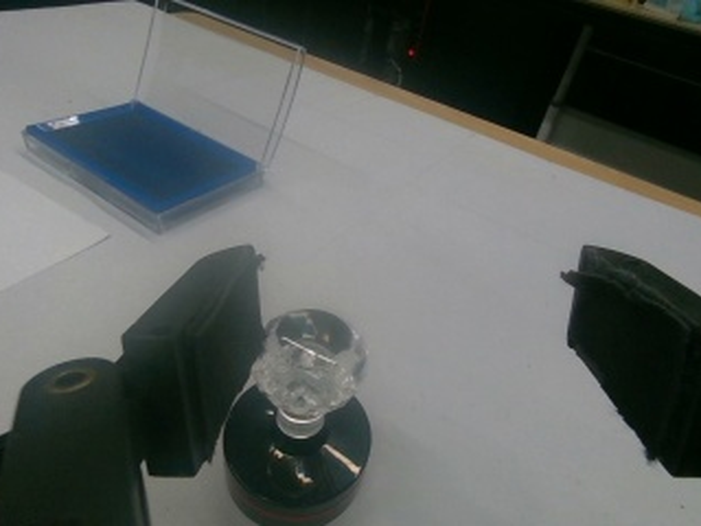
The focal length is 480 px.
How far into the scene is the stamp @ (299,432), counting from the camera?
6.3 inches
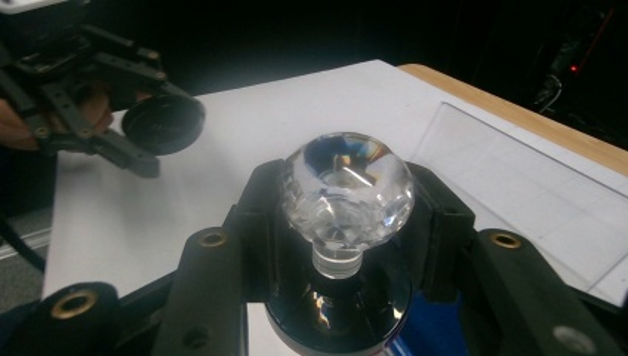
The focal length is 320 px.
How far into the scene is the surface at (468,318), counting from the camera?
2.7 inches
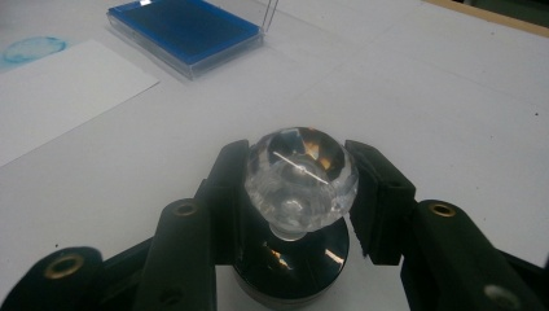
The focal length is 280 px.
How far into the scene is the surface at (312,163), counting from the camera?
3.2 inches
